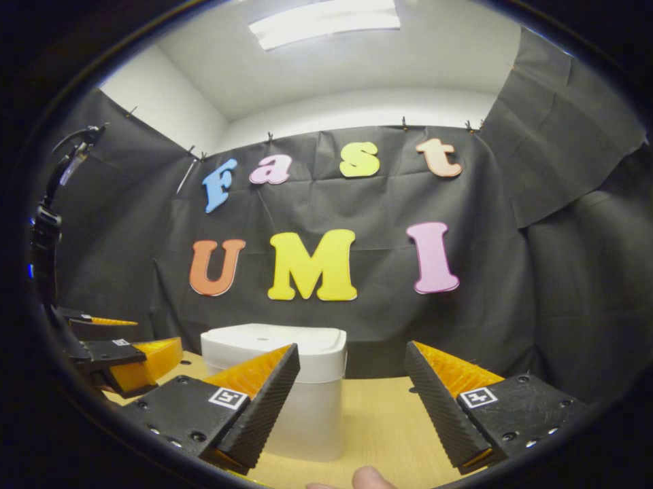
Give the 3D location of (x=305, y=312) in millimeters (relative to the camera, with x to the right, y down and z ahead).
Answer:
(-84, 289, 786)

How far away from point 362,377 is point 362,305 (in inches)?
12.54

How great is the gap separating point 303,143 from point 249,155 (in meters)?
0.340

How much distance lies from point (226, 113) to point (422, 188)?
8.761ft

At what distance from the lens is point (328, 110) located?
1.748m

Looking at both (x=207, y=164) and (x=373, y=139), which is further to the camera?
(x=207, y=164)

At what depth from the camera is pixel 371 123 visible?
1085mm

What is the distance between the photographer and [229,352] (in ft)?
0.690

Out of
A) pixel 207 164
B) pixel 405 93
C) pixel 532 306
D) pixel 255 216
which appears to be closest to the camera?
pixel 532 306

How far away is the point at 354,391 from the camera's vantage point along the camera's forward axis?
1.820 feet

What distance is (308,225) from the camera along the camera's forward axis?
2.962ft

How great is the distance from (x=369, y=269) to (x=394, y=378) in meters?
0.492

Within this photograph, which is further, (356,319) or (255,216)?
(255,216)

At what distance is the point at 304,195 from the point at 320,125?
1.195 metres

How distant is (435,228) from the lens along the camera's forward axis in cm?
74.3

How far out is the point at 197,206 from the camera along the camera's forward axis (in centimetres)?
110.3

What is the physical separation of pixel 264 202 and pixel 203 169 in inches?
27.86

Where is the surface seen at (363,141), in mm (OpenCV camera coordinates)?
(178, -621, 1017)

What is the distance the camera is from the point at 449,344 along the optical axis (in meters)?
0.604

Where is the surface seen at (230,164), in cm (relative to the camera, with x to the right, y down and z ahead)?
(-61.0, -56.7, 117.6)

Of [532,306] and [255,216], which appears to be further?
[255,216]

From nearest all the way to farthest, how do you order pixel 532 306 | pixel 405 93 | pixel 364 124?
pixel 532 306
pixel 364 124
pixel 405 93

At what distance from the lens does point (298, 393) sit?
0.197 metres
